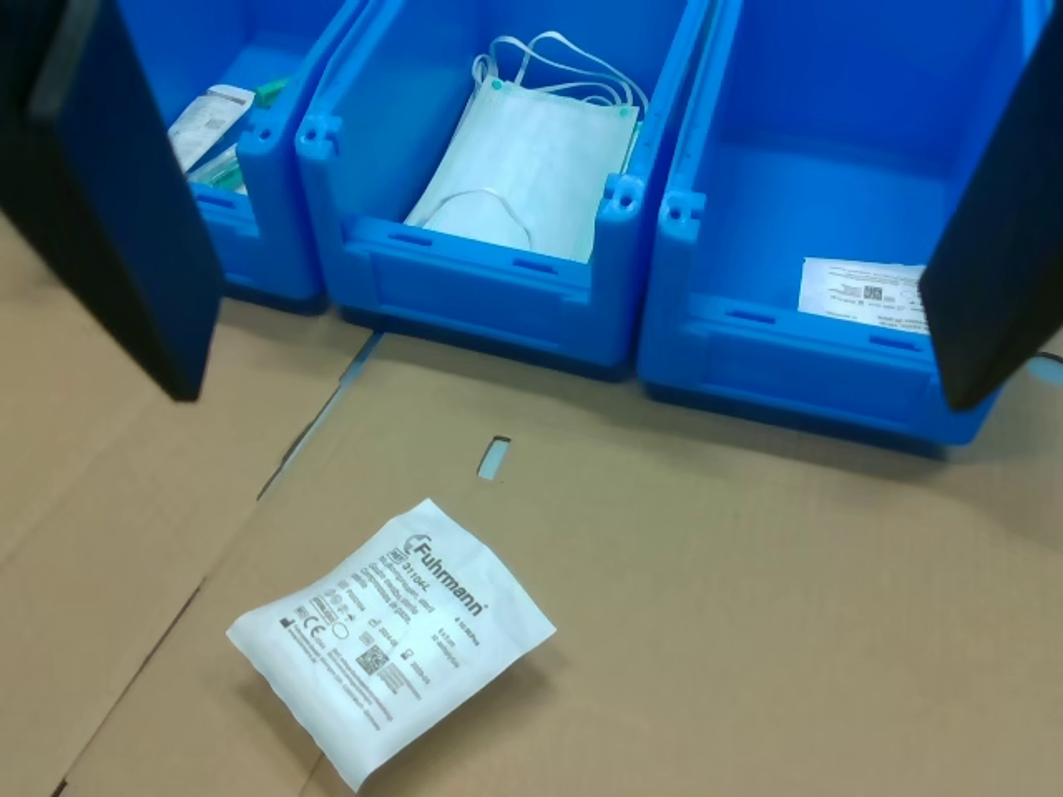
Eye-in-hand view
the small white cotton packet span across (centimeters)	8.6
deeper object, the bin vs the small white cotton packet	bin
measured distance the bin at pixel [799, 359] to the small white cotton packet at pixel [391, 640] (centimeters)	20.8
